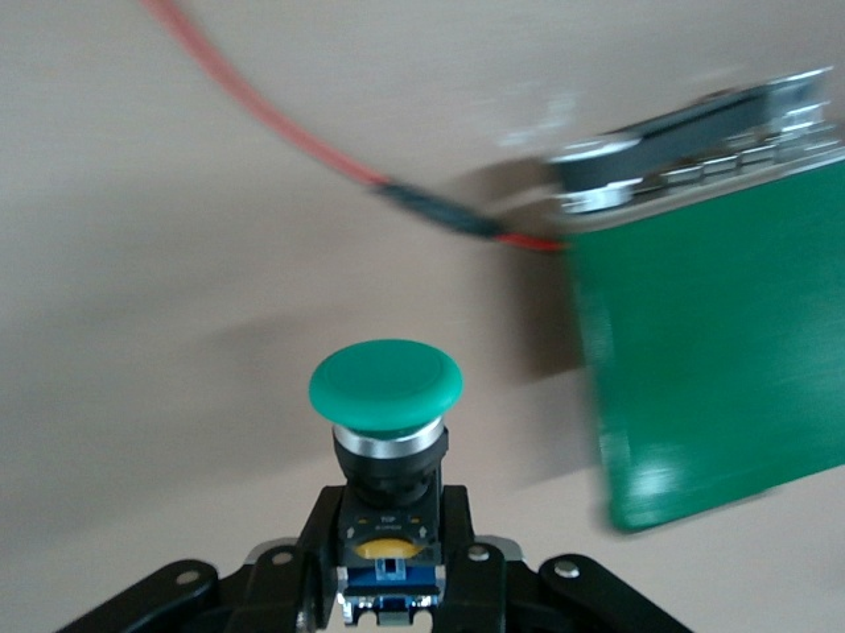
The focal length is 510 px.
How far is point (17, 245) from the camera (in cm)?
20.9
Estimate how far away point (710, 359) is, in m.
0.206
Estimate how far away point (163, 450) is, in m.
0.257
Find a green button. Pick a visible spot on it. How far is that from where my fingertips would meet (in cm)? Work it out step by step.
Where the fingertips would meet: at (394, 515), depth ~ 16.4 cm
Green button: at (388, 385), depth ~ 13.2 cm
Ahead = object depth - fingertip depth = 13.2 - 16.4 = -3.2 cm
Right of the fingertips ~ 0.1 cm
Down from the fingertips ~ -4.6 cm
Straight-line distance = sqrt(ahead**2 + right**2 + down**2) = sqrt((-3.2)**2 + 0.1**2 + (-4.6)**2) = 5.6 cm
